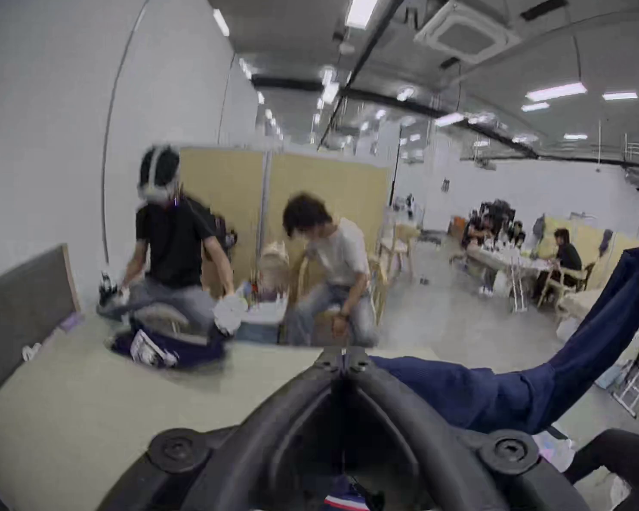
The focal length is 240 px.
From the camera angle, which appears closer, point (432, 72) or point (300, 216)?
point (300, 216)

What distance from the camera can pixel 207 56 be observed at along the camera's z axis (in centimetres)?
205.8

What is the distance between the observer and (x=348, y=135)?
6854 millimetres

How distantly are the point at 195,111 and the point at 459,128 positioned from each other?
785.0 centimetres

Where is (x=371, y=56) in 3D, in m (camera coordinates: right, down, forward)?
(1.405, -5.877, 5.513)

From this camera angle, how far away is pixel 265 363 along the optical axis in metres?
0.973

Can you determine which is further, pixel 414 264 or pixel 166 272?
pixel 414 264

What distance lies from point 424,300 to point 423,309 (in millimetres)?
246

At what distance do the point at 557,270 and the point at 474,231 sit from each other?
188.5cm

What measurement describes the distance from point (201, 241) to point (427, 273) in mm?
3545

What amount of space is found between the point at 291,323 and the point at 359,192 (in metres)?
1.125

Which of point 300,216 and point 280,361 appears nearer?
point 280,361

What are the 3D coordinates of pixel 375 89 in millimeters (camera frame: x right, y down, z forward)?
(1489, -4658, 5693)

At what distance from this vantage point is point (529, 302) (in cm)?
270.2

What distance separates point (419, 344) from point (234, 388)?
1659 millimetres

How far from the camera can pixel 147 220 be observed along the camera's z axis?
1.091 metres

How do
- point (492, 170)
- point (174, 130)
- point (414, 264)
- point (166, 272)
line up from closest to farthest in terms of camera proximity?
point (166, 272) < point (174, 130) < point (414, 264) < point (492, 170)

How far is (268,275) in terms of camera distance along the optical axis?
6.051 feet

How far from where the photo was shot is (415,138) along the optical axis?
7021 mm

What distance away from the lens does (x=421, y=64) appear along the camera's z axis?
534.4 cm

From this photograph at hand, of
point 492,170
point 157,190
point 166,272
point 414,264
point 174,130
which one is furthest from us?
point 492,170

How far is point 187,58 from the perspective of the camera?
168.4cm

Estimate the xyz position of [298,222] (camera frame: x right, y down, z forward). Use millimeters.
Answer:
(-121, -190, 1410)
